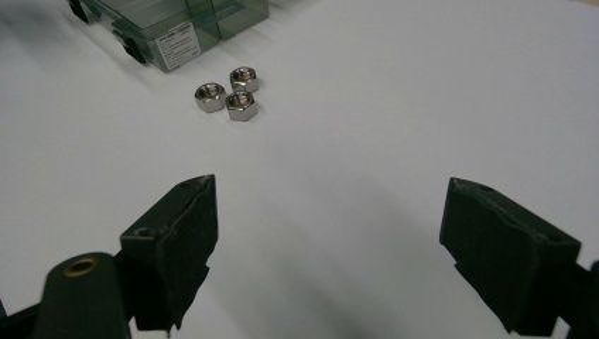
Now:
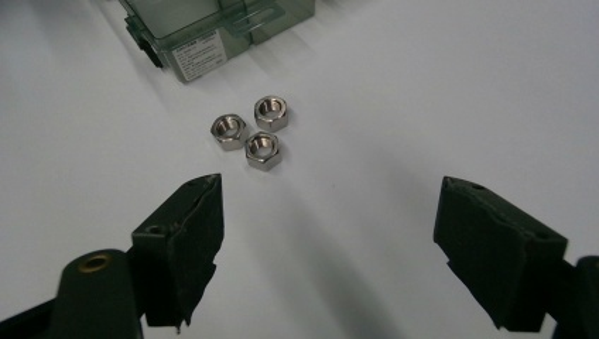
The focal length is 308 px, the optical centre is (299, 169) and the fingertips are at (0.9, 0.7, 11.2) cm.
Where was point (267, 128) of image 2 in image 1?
[242, 89]
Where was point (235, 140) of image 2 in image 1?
[215, 100]
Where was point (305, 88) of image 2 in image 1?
[270, 63]
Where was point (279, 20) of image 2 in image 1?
[239, 14]
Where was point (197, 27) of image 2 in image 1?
[174, 19]
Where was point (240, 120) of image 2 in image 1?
[219, 86]
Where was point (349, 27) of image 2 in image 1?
[299, 21]
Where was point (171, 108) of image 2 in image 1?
[157, 90]
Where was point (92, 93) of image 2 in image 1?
[82, 90]
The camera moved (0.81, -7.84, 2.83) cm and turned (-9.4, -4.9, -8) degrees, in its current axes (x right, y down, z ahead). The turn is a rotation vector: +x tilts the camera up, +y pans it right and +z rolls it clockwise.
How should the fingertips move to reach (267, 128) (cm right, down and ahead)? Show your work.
Match in image 1: (242, 89)
Lens distortion: small
Corrected for the turn = (242, 89) rotated by (9.4, 4.9, 8) degrees = (282, 28)
Parallax in y = 28 - 128 = -100 px
Pixels from centre = 28 - 169 = -141 px
Depth = (focal length * move down - pixels from centre * move ahead) / parallax = (308 * (-7.84) - (-141) * 2.83) / (-100) = (-2414.72 - (-399.03)) / (-100) = -2015.69 / (-100) = 20.2 cm
Right of the camera = (x - centre x) * depth / focal length = (267 - 299) * 20.2 / 308 = -2.1 cm
Down from the camera = (y - centre y) * depth / focal length = (128 - 169) * 20.2 / 308 = -2.7 cm
From the fingertips = (right, down, depth) - fingertips = (-2.1, -2.7, 20.2) - (0.9, 0.7, 11.2) = (-3.0, -3.4, 9.0) cm
Is that point where the fingertips would close? no
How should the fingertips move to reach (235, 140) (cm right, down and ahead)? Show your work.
Match in image 1: (215, 100)
Lens distortion: small
Corrected for the turn = (215, 100) rotated by (9.4, 4.9, 8) degrees = (253, 37)
Parallax in y = 37 - 140 = -103 px
Pixels from centre = 37 - 169 = -132 px
Depth = (focal length * move down - pixels from centre * move ahead) / parallax = (308 * (-7.84) - (-132) * 2.83) / (-103) = (-2414.72 - (-373.56)) / (-103) = -2041.16 / (-103) = 19.8 cm
Right of the camera = (x - centre x) * depth / focal length = (235 - 299) * 19.8 / 308 = -4.1 cm
Down from the camera = (y - centre y) * depth / focal length = (140 - 169) * 19.8 / 308 = -1.9 cm
From the fingertips = (right, down, depth) - fingertips = (-4.1, -1.9, 19.8) - (0.9, 0.7, 11.2) = (-5.0, -2.6, 8.6) cm
Is that point where the fingertips would close? no
